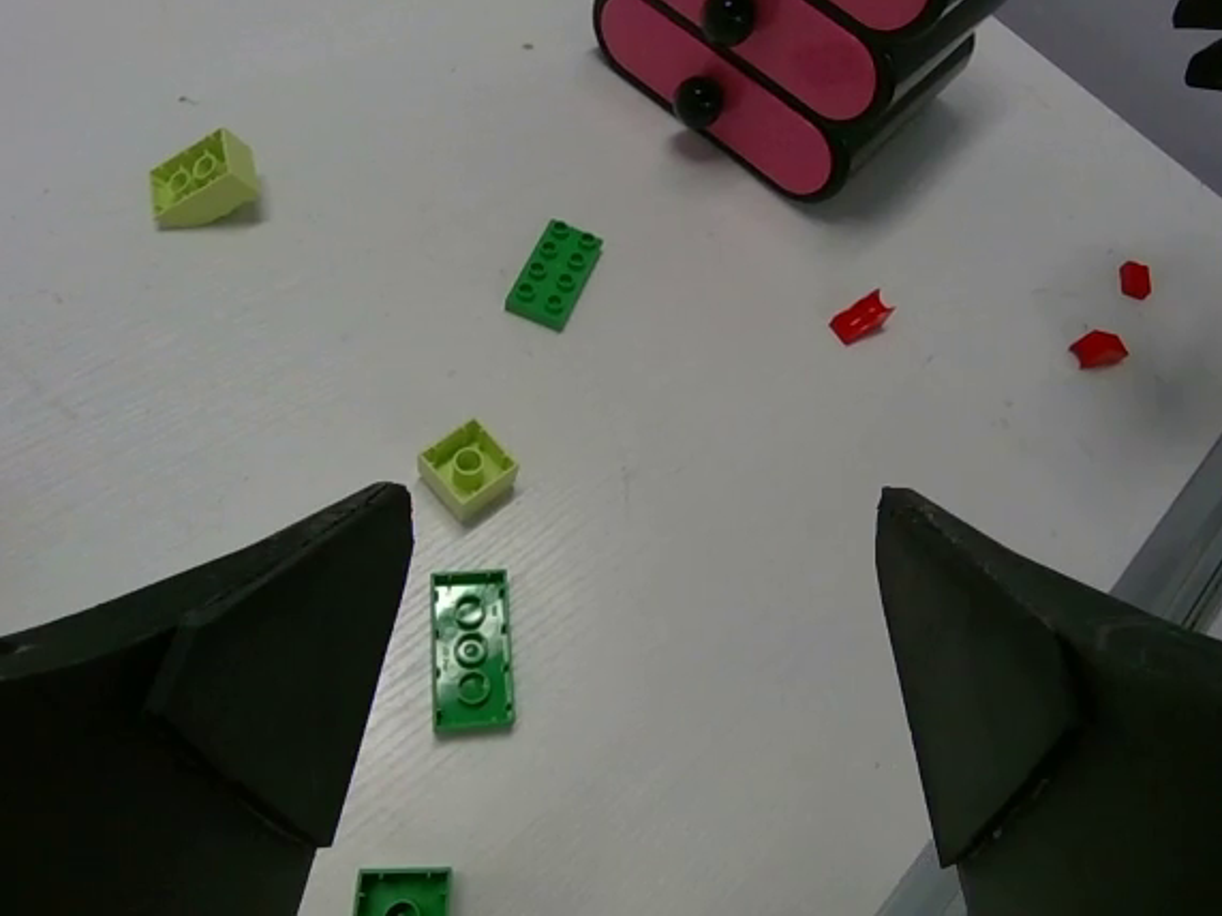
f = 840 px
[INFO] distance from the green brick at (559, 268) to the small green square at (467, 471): 5 inches
